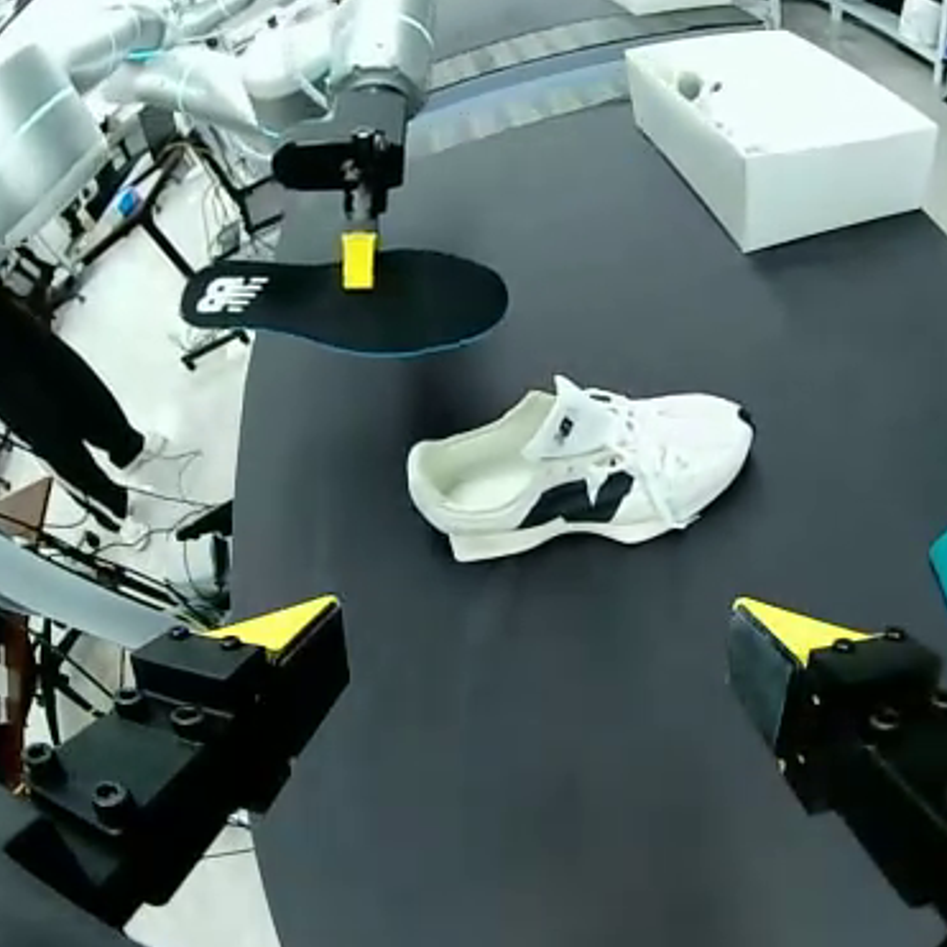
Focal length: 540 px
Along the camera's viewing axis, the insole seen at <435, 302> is 38.6 centimetres out.
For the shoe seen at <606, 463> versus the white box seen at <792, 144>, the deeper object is the white box.
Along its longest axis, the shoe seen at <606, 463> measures 27.6 centimetres.
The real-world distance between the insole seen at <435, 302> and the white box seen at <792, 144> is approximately 42.6 centimetres.
